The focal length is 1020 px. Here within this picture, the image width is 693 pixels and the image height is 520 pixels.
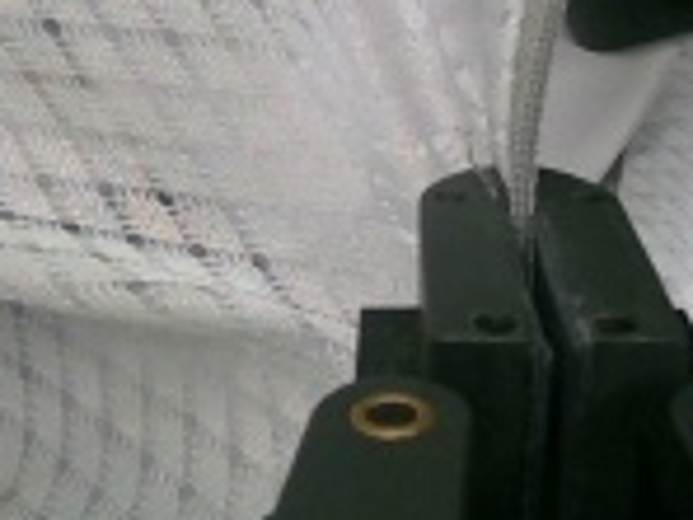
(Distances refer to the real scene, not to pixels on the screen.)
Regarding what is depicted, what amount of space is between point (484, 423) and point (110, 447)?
73 millimetres

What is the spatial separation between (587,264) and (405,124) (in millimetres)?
48

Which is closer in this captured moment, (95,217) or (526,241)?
(526,241)

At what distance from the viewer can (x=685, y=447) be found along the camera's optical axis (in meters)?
0.067

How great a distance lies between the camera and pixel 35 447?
13.7cm

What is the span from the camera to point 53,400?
14.0 centimetres

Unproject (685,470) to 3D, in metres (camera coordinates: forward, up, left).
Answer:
(0.066, -0.014, -0.022)

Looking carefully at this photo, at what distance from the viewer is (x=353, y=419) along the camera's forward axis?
0.070m

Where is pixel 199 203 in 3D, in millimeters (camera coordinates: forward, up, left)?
(137, 8, 19)

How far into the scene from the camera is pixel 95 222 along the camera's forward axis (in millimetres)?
134

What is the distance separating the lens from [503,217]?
0.322 ft

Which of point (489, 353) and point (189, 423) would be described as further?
point (189, 423)

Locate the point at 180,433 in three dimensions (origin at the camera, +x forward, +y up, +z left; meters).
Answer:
(0.139, -0.023, 0.022)

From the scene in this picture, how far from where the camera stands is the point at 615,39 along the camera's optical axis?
0.495 ft

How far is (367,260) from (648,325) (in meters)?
0.062

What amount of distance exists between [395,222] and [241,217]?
2.1 centimetres

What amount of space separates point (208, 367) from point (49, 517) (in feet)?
0.089

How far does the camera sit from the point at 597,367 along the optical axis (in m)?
0.076

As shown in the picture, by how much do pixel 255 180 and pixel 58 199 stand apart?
2.6 cm

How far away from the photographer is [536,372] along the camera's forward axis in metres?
0.079

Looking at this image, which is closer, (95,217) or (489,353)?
(489,353)
